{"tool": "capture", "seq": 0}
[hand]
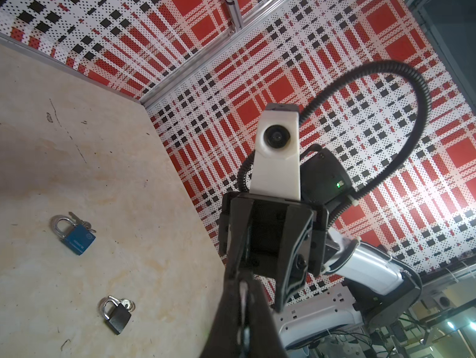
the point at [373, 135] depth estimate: 67.7 centimetres
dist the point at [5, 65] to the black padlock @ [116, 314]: 46.0 centimetres
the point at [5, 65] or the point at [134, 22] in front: the point at [5, 65]
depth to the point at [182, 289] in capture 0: 50.3 centimetres
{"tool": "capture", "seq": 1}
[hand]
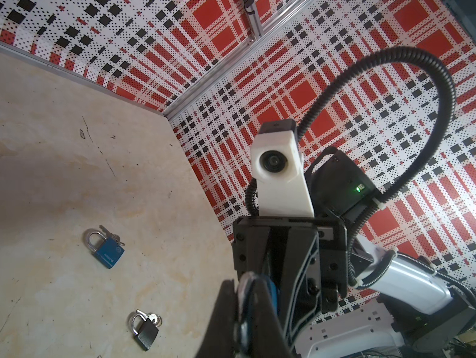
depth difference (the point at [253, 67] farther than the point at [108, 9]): 30.6 centimetres
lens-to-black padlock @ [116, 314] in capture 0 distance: 33.5 centimetres
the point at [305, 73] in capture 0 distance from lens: 71.4 centimetres
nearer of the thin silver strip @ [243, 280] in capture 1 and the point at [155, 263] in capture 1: the thin silver strip @ [243, 280] in capture 1
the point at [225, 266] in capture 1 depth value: 64.2 centimetres
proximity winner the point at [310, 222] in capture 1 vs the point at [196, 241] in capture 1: the point at [310, 222] in capture 1
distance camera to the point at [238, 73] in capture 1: 78.0 centimetres
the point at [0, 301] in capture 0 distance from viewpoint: 24.4 centimetres
